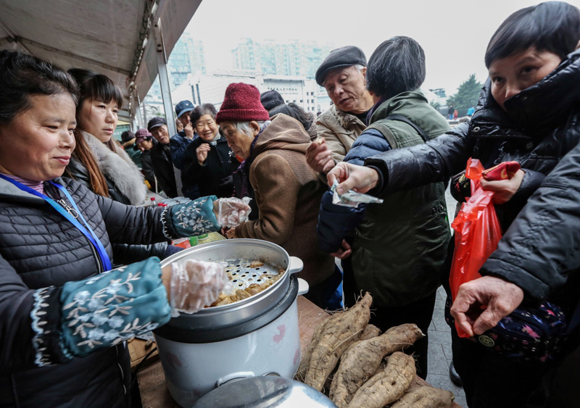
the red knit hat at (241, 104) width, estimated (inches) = 7.5
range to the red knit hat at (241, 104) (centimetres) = 154.7
